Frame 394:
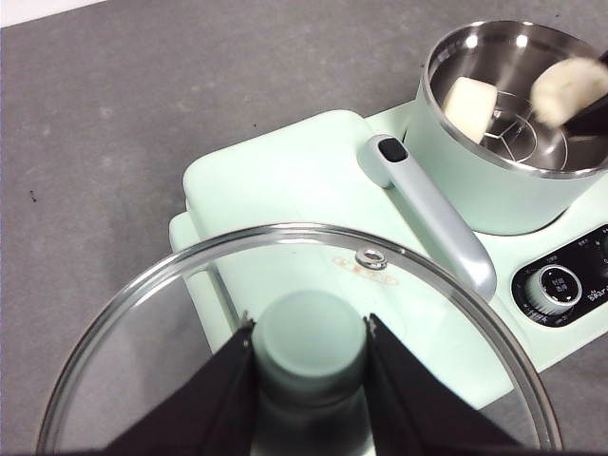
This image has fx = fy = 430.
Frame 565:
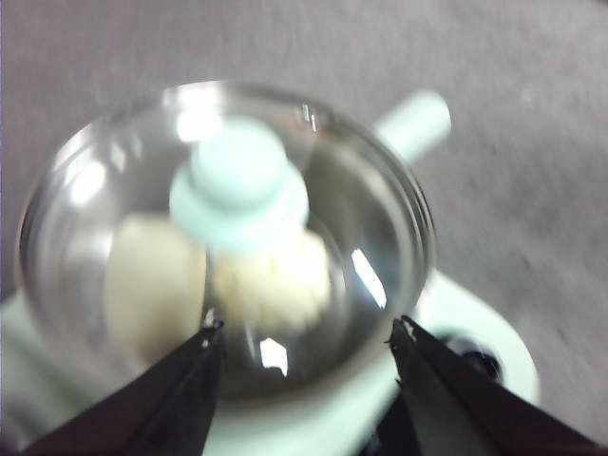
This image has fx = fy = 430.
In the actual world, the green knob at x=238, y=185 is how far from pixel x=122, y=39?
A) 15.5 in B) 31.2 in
A
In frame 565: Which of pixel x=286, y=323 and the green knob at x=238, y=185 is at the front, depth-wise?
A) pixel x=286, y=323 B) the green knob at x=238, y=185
B
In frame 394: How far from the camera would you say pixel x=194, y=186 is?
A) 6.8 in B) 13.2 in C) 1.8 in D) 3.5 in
B
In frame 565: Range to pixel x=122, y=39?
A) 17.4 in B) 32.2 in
A
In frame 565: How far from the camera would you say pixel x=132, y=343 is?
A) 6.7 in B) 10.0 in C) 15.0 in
A
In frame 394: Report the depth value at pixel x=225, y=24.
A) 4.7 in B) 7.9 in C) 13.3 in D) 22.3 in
D
